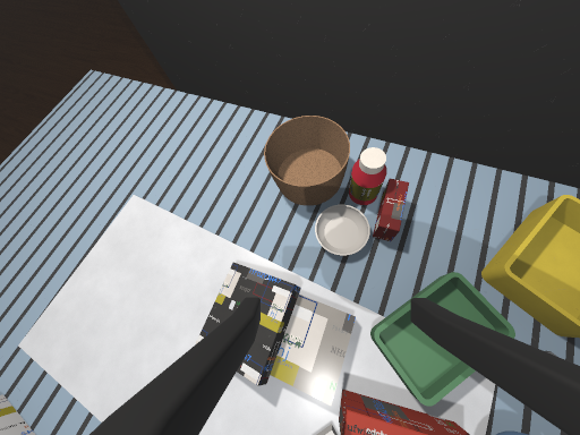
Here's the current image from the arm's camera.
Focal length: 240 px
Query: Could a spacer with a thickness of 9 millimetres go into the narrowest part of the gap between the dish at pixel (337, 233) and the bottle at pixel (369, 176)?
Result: Yep
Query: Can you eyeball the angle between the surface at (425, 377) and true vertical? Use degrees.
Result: 90°
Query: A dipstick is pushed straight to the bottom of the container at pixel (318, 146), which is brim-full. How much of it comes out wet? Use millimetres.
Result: 66 millimetres
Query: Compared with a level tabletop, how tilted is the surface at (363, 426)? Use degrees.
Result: 0°
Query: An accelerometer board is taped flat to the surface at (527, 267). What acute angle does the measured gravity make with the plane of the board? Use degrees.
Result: 90°
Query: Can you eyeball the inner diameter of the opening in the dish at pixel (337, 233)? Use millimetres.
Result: 70 millimetres
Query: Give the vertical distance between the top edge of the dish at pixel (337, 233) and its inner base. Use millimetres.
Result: 15 millimetres
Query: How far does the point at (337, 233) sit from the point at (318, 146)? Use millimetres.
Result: 152 millimetres
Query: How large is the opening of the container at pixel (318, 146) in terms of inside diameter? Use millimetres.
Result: 114 millimetres
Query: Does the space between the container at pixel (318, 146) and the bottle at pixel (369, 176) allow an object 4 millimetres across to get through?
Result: Yep
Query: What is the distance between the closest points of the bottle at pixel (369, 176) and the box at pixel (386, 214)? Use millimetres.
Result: 6 millimetres
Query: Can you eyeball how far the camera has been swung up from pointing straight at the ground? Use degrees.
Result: 24°
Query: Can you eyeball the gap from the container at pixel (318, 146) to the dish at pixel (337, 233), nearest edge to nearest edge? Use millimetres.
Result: 16 millimetres
